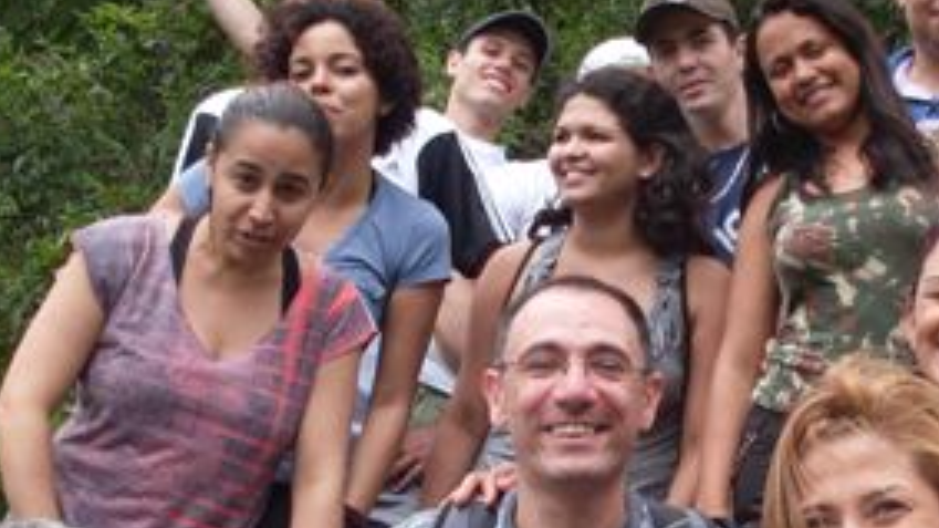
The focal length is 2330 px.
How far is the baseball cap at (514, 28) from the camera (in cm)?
410.0
